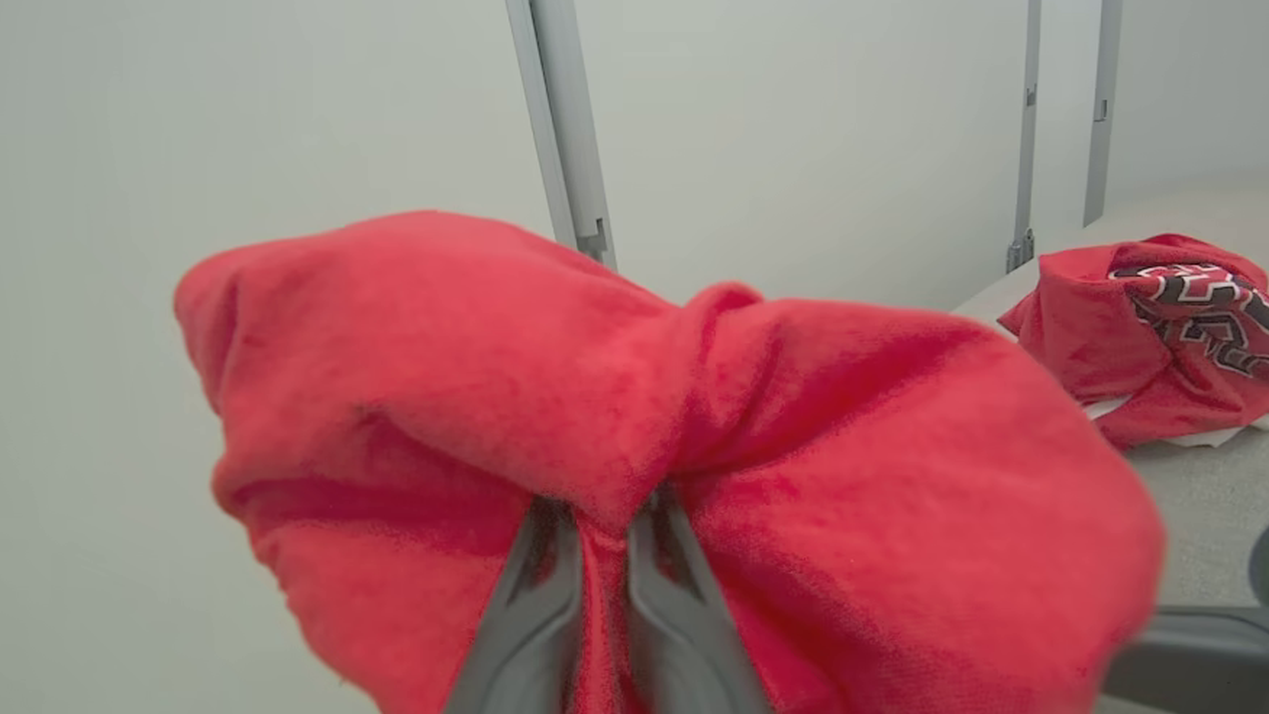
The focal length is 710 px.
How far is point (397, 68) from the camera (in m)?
0.567
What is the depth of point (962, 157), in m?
1.231
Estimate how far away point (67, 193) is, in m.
0.444
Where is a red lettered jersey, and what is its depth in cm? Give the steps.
Pixel: (1166, 328)
Endpoints: (1142, 240), (1174, 443)
Span in pixels = √((1174 − 1142)² + (443 − 240)²) = 206 px
Real span ≈ 12.2 cm
Depth = focal length × real span ÷ span in pixels = 710 × 12.2 ÷ 206 = 42.0 cm
